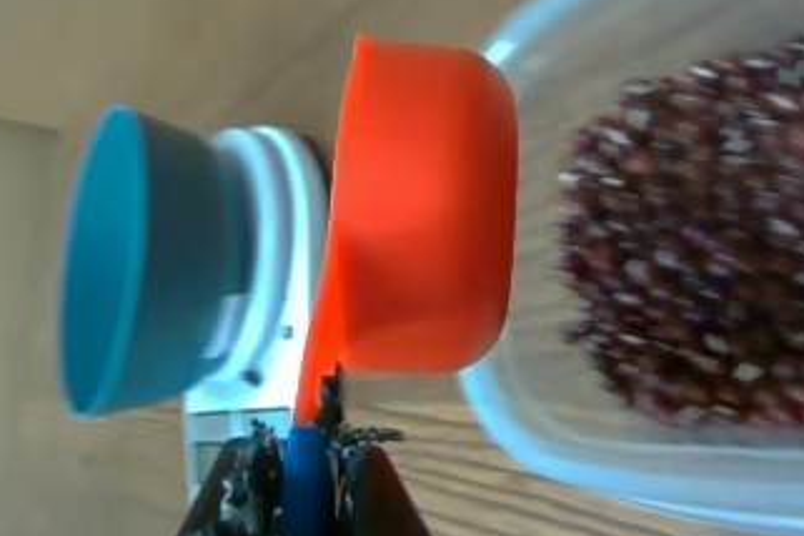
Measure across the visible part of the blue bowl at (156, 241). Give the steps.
Physical size ≈ 13.9 cm
Edge pixels: (141, 405), (170, 126)
Size in pixels = √((170 - 141)² + (405 - 126)²) = 281 px
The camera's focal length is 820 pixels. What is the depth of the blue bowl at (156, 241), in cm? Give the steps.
Depth = focal length · physical size / size in pixels = 820 · 13.9 / 281 = 40.6 cm
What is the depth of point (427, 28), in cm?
38.1
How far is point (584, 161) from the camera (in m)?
0.23
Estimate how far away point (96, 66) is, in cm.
95.1
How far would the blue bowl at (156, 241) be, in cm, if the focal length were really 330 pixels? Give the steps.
Depth = focal length · physical size / size in pixels = 330 · 13.9 / 281 = 16.3 cm
